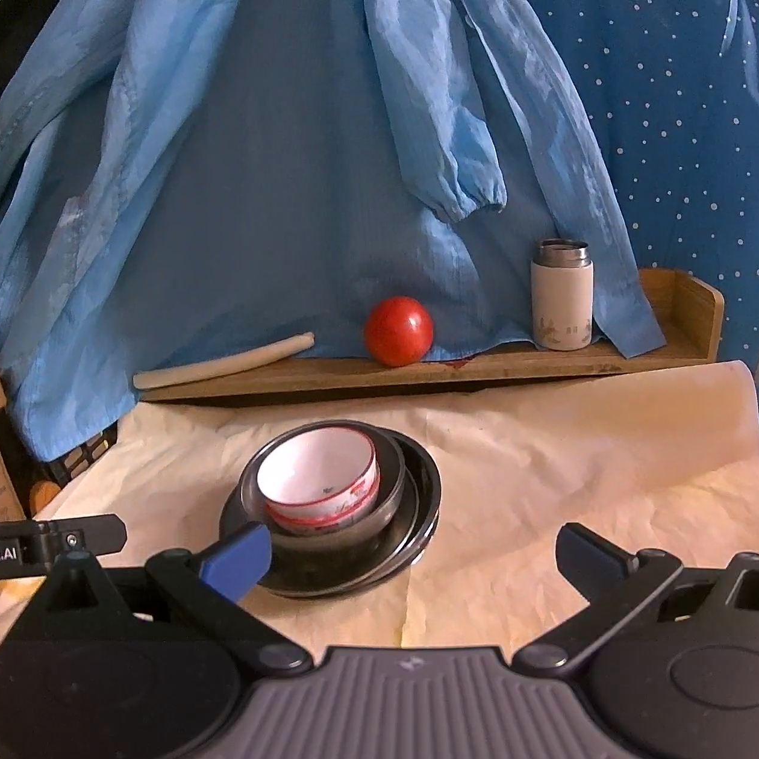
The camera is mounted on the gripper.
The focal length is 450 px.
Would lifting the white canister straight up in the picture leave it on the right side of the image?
yes
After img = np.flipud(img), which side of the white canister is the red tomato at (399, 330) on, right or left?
left
